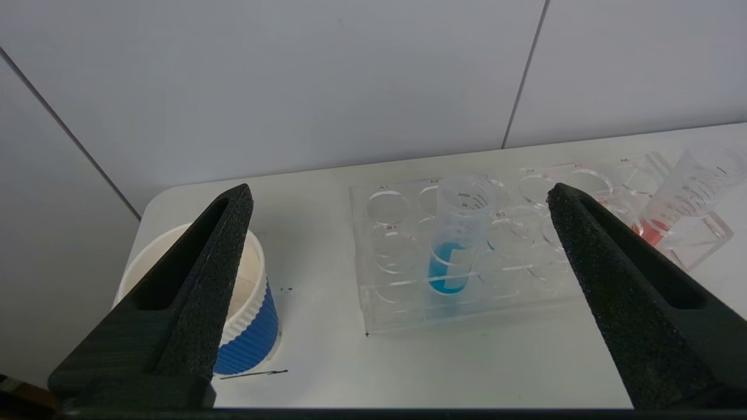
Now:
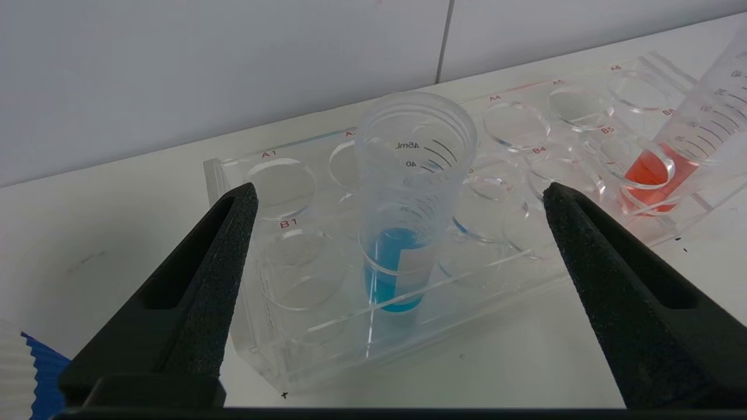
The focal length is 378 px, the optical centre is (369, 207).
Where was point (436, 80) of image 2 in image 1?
[502, 146]
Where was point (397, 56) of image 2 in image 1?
[475, 127]
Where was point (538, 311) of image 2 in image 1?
[546, 319]
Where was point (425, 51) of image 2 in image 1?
[496, 126]
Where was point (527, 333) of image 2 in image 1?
[534, 332]
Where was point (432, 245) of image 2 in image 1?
[471, 250]
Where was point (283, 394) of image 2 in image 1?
[367, 333]
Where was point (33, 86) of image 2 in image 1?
[251, 126]
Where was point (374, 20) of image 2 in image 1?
[461, 104]
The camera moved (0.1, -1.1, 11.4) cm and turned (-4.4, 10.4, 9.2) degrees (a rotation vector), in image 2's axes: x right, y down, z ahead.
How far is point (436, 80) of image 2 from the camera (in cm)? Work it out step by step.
Match in image 1: (502, 146)
Lens distortion: small
Without the rotation = (502, 146) rotated by (4.4, -10.4, -9.2) degrees = (417, 104)
Parallax in y = 104 - 80 = 24 px
Pixels from centre = 104 - 207 = -103 px
Depth = (focal length * move down - pixels from centre * move ahead) / parallax = (378 * (-1.1) - (-103) * 11.4) / 24 = (-415.8 - (-1174.2)) / 24 = 758.4 / 24 = 31.6 cm
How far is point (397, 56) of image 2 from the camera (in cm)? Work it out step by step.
Match in image 1: (475, 127)
Lens distortion: small
Without the rotation = (475, 127) rotated by (4.4, -10.4, -9.2) degrees = (389, 89)
Parallax in y = 89 - 56 = 33 px
Pixels from centre = 89 - 207 = -118 px
Depth = (focal length * move down - pixels from centre * move ahead) / parallax = (378 * (-1.1) - (-118) * 11.4) / 33 = (-415.8 - (-1345.2)) / 33 = 929.4 / 33 = 28.2 cm
